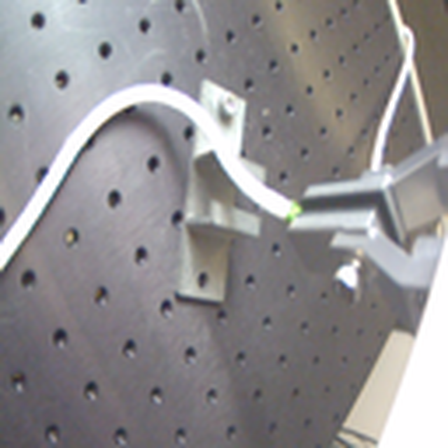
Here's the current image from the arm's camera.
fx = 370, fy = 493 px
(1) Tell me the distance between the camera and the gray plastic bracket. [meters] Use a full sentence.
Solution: The gray plastic bracket has a depth from the camera of 0.167 m.
